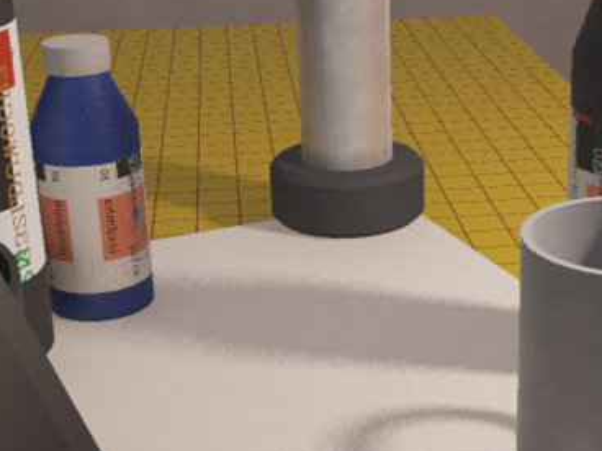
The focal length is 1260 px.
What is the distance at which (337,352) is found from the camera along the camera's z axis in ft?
1.882

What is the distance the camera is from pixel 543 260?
389 mm

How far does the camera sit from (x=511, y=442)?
0.491 m

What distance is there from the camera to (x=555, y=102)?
97.0cm

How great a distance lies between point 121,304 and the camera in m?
0.618

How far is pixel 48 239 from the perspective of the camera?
612mm

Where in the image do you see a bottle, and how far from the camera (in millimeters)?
(90, 185), 594 millimeters

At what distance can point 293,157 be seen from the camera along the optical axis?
734mm
